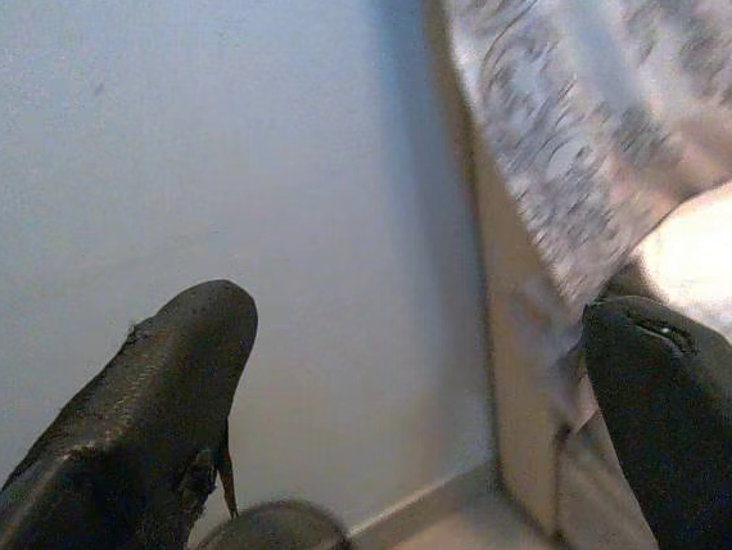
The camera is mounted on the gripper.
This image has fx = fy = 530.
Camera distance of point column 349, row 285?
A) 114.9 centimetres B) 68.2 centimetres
B) 68.2 centimetres
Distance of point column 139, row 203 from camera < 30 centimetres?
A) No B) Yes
A) No
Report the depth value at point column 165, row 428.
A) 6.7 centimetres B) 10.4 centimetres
A) 6.7 centimetres
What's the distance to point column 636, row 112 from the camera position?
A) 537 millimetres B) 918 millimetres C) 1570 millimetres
A) 537 millimetres
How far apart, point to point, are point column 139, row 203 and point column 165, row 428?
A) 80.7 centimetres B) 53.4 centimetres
B) 53.4 centimetres
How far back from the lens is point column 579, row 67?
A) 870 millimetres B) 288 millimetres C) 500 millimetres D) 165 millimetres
C) 500 millimetres
